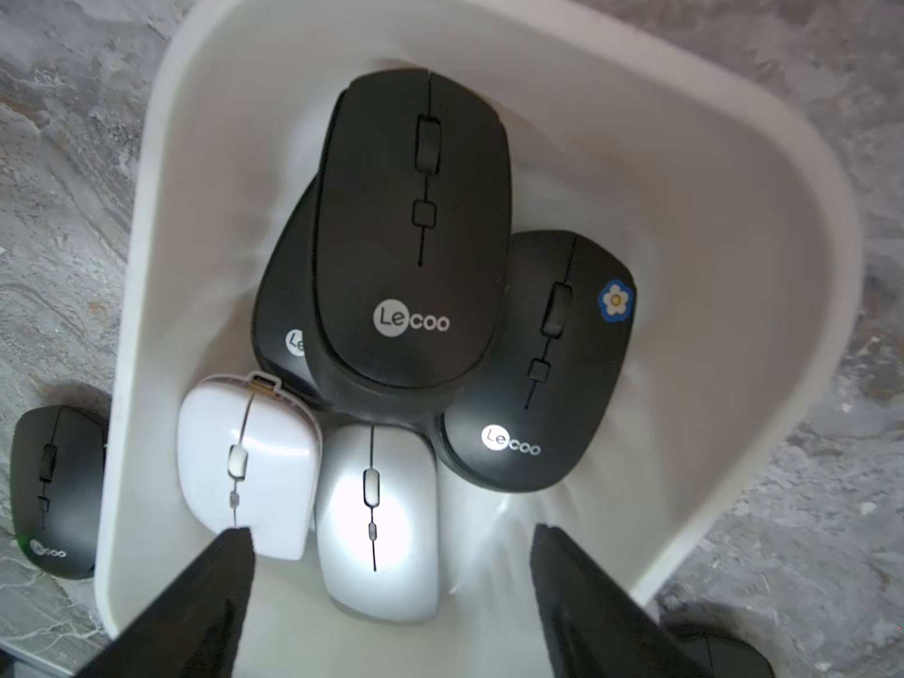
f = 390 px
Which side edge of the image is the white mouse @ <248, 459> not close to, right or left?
right
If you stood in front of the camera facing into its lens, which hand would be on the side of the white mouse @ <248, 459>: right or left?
right
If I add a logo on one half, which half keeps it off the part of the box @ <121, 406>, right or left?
right
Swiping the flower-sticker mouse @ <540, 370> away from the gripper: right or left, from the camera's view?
right
